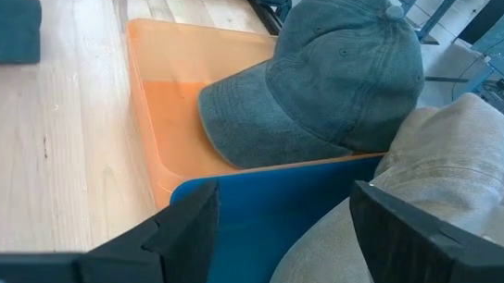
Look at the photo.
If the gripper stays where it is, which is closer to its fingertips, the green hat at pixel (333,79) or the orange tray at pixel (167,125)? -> green hat
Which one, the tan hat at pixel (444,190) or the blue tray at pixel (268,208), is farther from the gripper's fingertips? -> blue tray
